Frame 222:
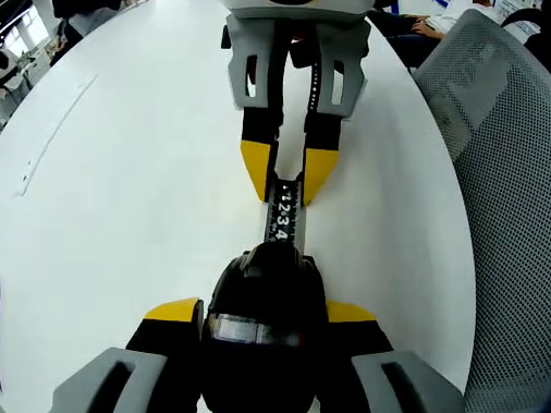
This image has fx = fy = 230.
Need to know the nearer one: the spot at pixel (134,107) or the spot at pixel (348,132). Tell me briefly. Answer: That's the spot at pixel (348,132).
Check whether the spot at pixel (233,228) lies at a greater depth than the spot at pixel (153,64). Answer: Nope
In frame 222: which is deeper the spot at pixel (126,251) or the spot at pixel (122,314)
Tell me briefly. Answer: The spot at pixel (126,251) lies farther out.
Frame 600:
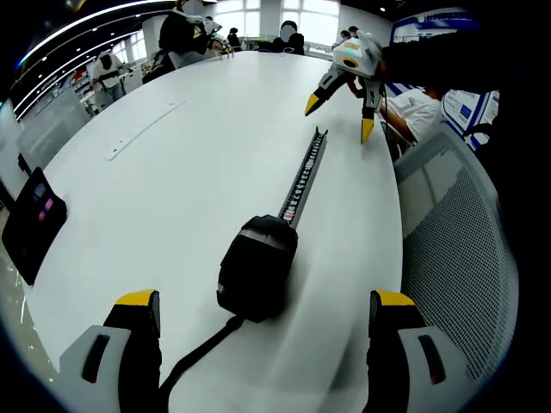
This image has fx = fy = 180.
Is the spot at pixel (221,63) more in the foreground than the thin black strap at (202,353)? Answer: Nope
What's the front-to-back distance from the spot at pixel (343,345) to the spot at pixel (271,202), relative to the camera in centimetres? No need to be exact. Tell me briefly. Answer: Around 10 cm, I think.
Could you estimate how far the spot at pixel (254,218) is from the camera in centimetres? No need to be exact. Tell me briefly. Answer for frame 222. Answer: Around 18 cm.
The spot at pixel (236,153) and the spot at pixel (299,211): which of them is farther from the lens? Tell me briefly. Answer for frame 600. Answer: The farther one is the spot at pixel (236,153).
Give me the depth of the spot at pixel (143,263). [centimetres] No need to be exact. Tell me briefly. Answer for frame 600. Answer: I'd say 18 cm.
